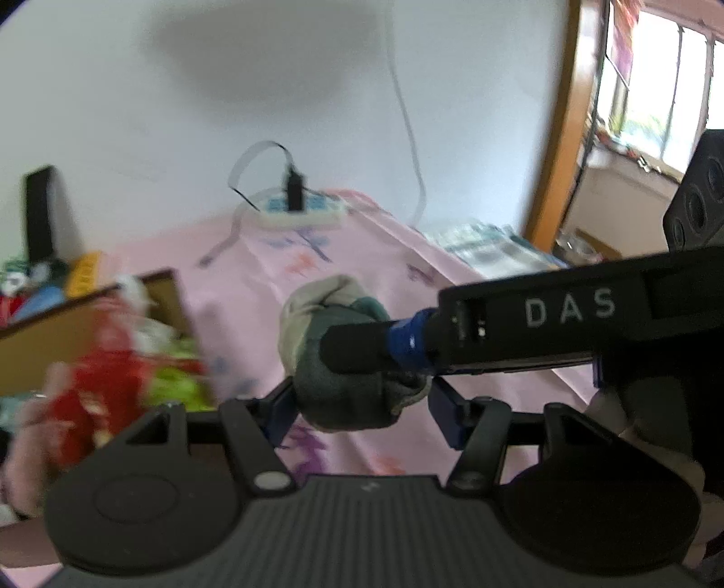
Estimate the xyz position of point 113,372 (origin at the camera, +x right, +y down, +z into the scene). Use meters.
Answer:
(-0.158, 0.044, 0.157)

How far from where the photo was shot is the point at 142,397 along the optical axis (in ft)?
0.544

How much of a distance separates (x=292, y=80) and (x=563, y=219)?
1.486 m

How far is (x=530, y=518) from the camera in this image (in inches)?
1.82

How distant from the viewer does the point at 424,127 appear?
31.62 inches

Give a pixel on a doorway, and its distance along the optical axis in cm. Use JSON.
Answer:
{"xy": [566, 136], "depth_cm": 113.8}

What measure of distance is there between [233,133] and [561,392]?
671mm

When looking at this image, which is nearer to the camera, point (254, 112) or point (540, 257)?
point (254, 112)

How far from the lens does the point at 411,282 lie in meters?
0.490

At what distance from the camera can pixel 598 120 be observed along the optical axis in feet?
4.329

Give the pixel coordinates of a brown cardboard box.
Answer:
(68,339)

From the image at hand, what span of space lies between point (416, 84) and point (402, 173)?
0.246 metres

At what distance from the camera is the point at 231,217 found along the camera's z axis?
2.039 ft

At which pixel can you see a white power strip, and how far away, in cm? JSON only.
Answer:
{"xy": [301, 217], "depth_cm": 59.6}

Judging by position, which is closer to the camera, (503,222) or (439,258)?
(439,258)

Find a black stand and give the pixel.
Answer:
(41, 213)

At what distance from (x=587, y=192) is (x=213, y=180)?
239.8cm

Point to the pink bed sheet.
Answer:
[362,272]

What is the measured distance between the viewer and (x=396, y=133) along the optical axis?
0.764 meters

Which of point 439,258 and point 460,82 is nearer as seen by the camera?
point 439,258

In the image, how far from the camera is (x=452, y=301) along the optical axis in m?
0.086

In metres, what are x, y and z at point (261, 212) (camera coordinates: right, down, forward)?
(-0.208, -0.164, 0.592)
